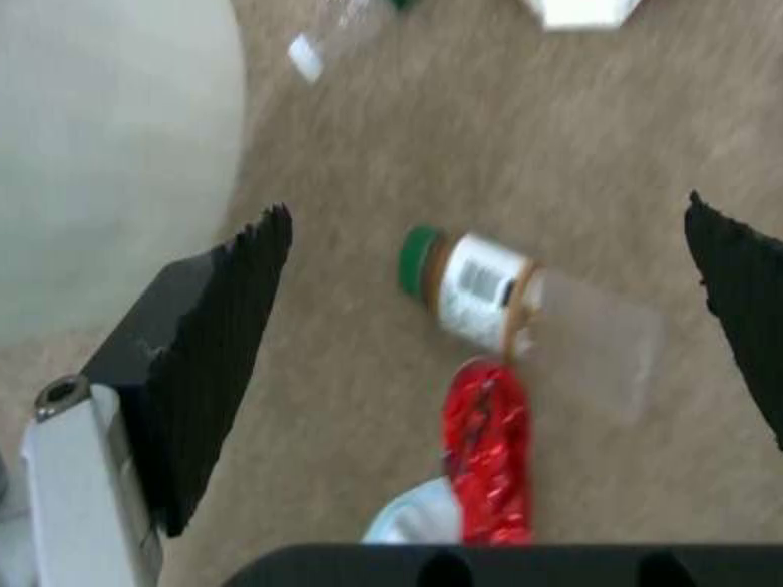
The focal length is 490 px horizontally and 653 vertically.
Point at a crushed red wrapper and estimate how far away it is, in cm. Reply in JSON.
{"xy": [486, 405], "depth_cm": 28.5}
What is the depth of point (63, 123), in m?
0.209
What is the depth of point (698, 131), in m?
0.341
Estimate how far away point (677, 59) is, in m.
0.361
